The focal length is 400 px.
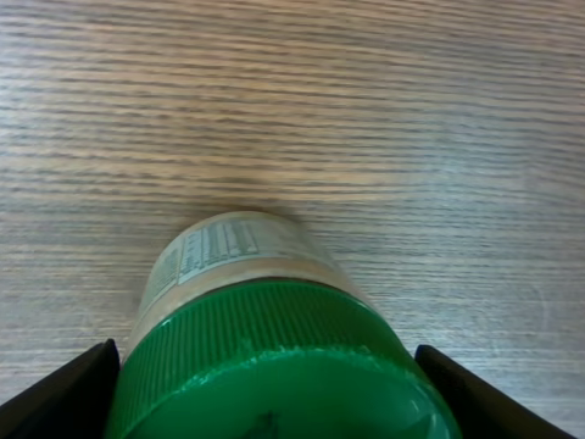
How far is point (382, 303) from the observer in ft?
0.522

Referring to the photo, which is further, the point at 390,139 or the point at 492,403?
the point at 390,139

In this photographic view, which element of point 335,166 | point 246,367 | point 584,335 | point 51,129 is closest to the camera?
point 246,367

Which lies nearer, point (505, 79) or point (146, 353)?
point (146, 353)

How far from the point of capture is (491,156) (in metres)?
0.152

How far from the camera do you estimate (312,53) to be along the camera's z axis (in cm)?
12.9

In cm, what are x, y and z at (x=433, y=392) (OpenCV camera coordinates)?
(2.4, 2.9, 6.9)

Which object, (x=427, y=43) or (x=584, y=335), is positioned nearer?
(x=427, y=43)

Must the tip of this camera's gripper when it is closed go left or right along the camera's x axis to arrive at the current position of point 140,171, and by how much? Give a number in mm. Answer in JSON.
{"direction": "left", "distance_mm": 43}

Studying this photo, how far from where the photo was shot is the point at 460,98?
144 mm

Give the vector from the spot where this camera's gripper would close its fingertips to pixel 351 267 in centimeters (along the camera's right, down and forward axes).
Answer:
(2.9, -1.6, 5.7)

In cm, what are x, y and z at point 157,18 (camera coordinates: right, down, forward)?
(-4.1, -6.1, 11.6)

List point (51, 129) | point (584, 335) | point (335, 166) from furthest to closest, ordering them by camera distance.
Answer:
point (584, 335)
point (335, 166)
point (51, 129)

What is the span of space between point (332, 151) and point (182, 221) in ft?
0.187

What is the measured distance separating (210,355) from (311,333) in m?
0.017

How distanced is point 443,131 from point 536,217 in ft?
0.185

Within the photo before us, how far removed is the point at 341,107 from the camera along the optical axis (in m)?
0.135

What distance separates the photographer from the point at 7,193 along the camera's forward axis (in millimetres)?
119

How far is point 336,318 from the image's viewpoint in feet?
0.235

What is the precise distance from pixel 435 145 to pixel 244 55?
0.075 meters

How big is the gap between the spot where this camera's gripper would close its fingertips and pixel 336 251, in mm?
63

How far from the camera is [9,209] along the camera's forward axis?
0.120 m

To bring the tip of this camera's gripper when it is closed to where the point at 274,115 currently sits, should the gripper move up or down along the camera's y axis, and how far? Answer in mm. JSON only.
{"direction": "up", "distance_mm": 69}

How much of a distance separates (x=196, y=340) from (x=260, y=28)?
0.099 m

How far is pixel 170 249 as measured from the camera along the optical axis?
0.123m

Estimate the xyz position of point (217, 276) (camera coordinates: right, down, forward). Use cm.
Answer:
(-1.6, 1.2, 8.4)

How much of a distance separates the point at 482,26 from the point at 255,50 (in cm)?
7.9
